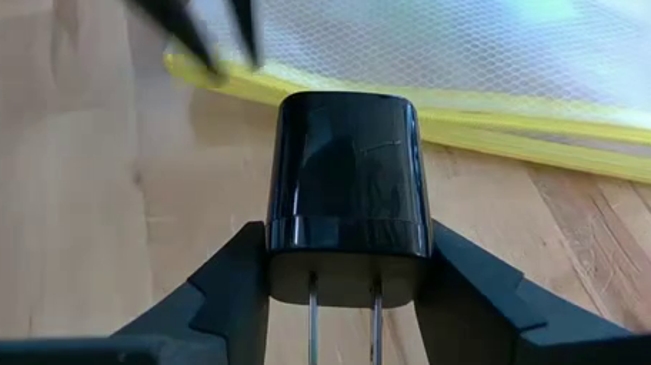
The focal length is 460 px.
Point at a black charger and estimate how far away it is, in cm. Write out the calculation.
Pixel: (347, 217)
Opposite edges: (267, 233), (430, 233)
Apparent size = 430 - 267 = 163 px
Physical size ≈ 3.0 cm
Distance = focal length * physical size / apparent size = 460 * 3.0 / 163 = 8.5 cm
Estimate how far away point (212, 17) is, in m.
0.242
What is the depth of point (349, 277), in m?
0.089
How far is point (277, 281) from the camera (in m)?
0.092
